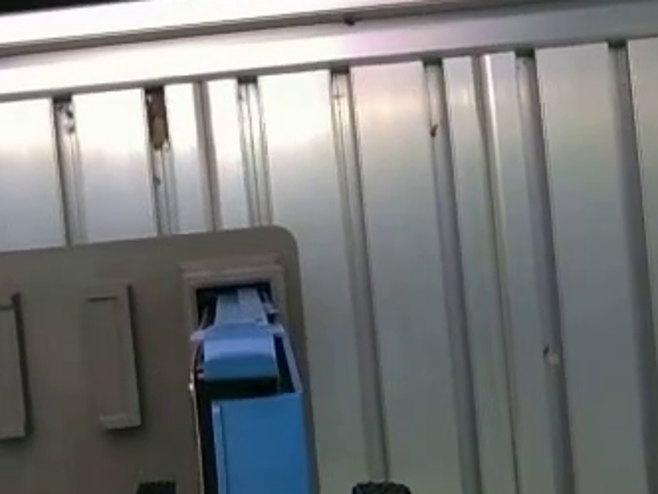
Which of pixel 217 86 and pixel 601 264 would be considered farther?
pixel 601 264

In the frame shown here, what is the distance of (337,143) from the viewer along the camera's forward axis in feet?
1.121

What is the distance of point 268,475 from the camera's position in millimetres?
180

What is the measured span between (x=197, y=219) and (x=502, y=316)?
13.8cm

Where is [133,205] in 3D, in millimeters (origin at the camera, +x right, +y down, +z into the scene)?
(-83, -18, 329)

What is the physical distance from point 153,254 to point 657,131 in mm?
222

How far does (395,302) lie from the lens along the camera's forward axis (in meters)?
0.346

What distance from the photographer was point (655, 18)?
0.353 meters

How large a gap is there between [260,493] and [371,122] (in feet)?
0.649

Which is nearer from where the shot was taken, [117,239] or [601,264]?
[117,239]

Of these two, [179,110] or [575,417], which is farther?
[575,417]

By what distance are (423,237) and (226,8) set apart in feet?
0.422

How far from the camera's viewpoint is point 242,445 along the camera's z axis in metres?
0.178

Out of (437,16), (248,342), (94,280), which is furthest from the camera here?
(437,16)

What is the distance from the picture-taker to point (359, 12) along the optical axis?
33.8cm

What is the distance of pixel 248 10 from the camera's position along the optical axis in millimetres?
330

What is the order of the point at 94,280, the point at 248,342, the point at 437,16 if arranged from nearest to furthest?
the point at 248,342 < the point at 94,280 < the point at 437,16

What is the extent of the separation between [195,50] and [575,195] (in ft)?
0.574

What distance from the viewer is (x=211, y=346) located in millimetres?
177

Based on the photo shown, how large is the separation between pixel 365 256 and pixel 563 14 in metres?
0.134

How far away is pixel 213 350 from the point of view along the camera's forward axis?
176mm

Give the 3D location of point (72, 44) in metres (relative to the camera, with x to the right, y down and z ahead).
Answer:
(-0.110, -0.087, 0.322)

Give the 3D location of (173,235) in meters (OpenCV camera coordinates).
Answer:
(-0.065, -0.005, 0.325)
